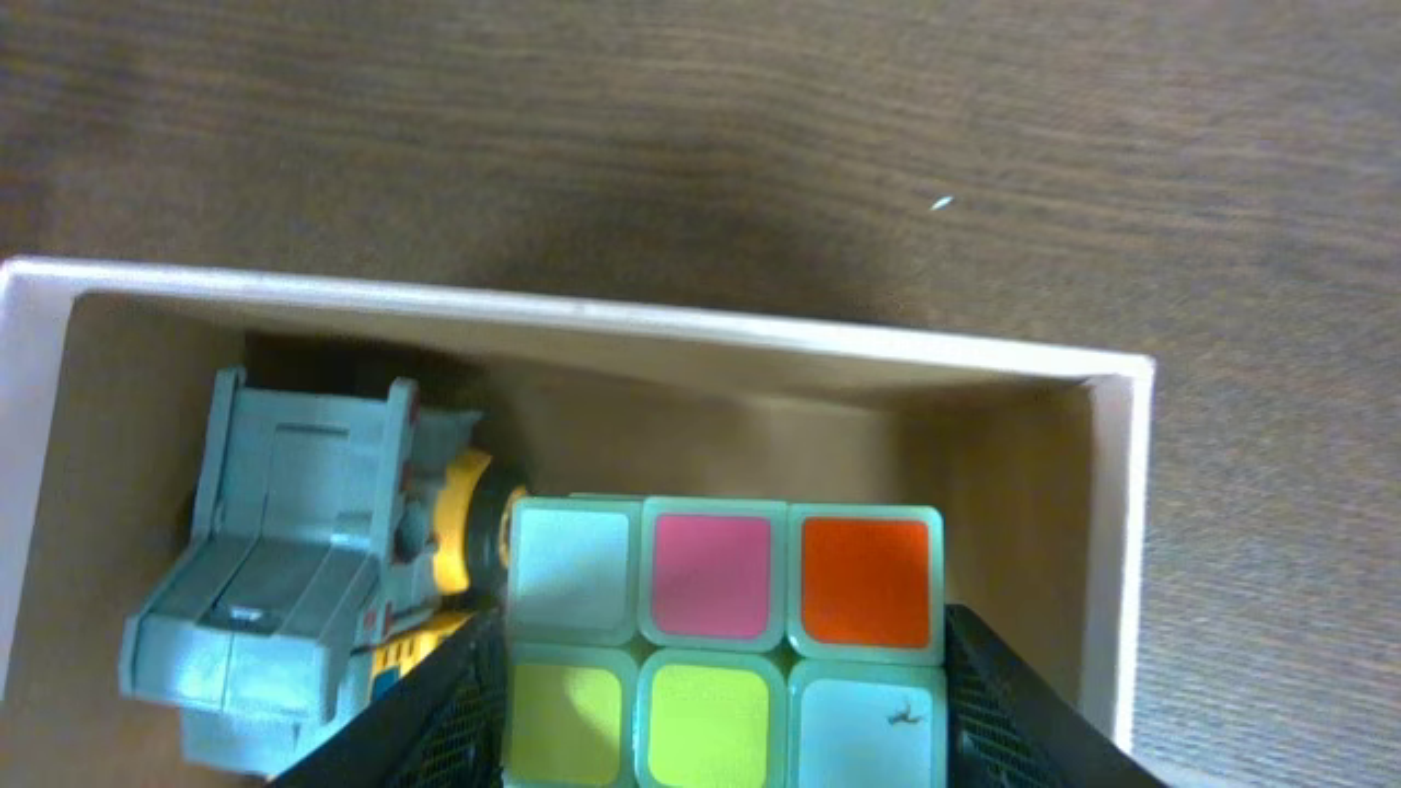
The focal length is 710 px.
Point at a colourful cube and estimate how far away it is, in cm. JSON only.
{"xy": [863, 548], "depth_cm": 8.5}
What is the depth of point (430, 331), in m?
0.148
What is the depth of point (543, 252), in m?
0.222
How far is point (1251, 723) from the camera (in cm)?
18.5
